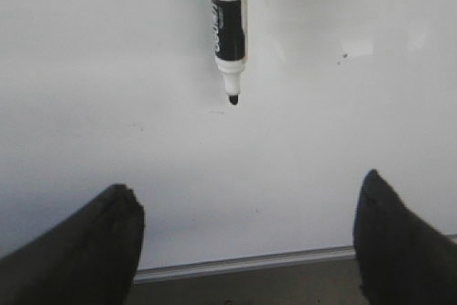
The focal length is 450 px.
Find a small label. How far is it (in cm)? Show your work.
Position in the image: (226, 12)
Edge pixels: (213, 30), (241, 28)
Size in pixels = √((241 − 213)² + (30 − 28)²) = 28 px
Physical size ≈ 1.2 cm
Depth = focal length × physical size / size in pixels = 450 × 1.2 / 28 = 19.3 cm
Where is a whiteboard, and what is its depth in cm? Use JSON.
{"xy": [396, 27], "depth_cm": 22.6}
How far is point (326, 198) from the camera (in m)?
0.318
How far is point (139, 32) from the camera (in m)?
0.212
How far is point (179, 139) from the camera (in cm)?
26.3
